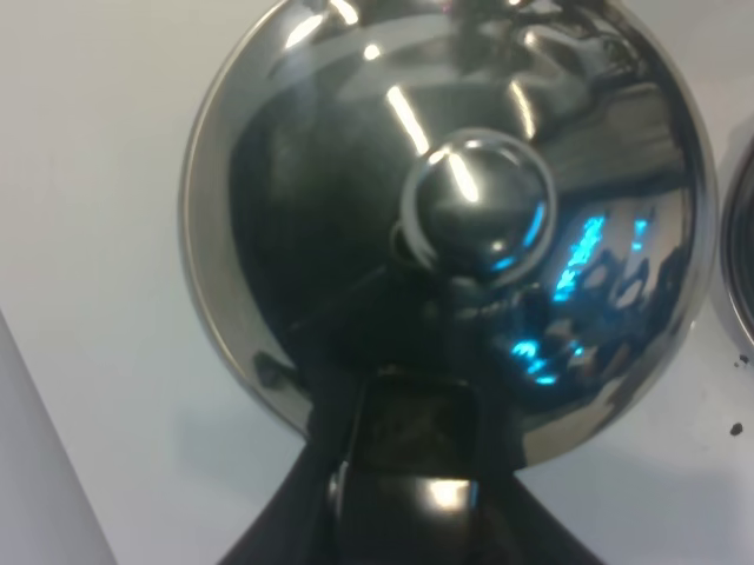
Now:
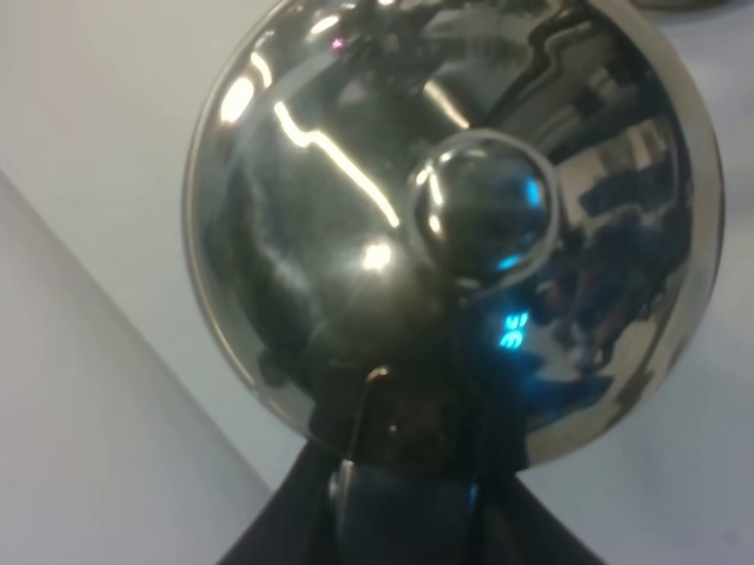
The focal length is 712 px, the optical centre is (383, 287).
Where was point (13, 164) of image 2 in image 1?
out of view
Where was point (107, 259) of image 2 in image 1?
out of view
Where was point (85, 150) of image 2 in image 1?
out of view
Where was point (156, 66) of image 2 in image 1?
out of view
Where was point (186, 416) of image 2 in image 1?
out of view
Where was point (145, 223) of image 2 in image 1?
out of view
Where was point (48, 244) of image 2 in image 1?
out of view
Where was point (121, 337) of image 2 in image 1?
out of view
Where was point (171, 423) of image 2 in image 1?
out of view
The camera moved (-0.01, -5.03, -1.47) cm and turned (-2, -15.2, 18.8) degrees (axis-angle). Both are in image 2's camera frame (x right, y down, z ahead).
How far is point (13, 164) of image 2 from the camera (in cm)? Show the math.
Match in image 1: out of view, so can't triangulate
Estimated depth: about 41.8 cm
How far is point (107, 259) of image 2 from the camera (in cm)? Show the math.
Match in image 1: out of view, so can't triangulate
Estimated depth: about 39.9 cm
